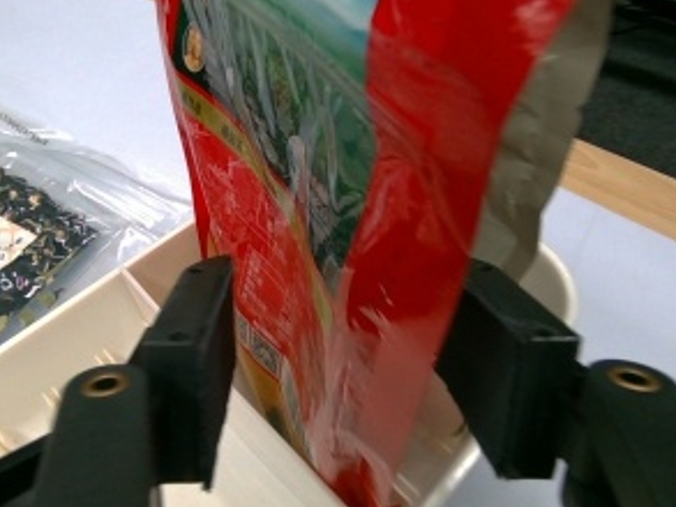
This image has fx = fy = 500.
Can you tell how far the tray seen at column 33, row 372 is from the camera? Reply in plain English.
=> 18.5 centimeters from the camera.
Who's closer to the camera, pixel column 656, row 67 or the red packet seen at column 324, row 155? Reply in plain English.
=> The nearer one is the red packet seen at column 324, row 155.
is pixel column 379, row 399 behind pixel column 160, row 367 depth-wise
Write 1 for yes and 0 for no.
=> 1
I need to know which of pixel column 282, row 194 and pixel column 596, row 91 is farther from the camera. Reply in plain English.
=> Pixel column 596, row 91, it's more distant.
